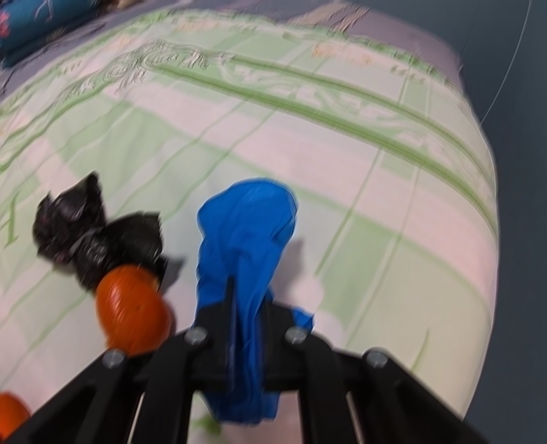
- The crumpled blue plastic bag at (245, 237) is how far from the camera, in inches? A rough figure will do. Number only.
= 5
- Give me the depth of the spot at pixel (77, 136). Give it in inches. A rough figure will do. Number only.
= 10
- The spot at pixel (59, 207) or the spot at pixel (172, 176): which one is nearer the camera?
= spot at pixel (59, 207)
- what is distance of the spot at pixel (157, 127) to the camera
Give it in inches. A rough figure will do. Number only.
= 11
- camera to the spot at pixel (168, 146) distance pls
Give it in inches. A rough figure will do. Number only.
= 10
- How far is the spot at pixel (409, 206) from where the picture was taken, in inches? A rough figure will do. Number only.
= 8
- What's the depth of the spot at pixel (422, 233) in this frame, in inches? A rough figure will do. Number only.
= 8
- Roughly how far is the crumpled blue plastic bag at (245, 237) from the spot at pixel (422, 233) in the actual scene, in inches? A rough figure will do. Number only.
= 6
